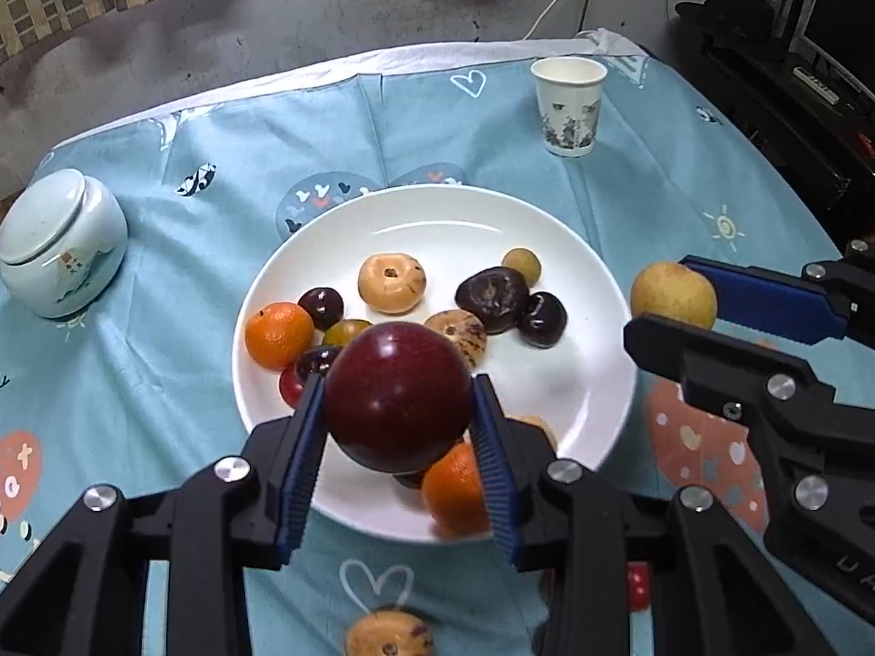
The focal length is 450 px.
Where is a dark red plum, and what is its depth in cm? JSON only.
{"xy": [397, 396], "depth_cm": 9.9}
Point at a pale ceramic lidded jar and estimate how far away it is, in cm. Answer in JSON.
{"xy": [60, 252], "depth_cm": 28.8}
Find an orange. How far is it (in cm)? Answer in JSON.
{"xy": [279, 333], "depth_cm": 26.0}
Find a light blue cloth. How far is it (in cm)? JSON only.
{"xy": [118, 392], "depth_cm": 28.0}
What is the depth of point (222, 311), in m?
0.322
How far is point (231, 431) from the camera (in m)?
0.267
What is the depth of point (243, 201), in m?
0.389
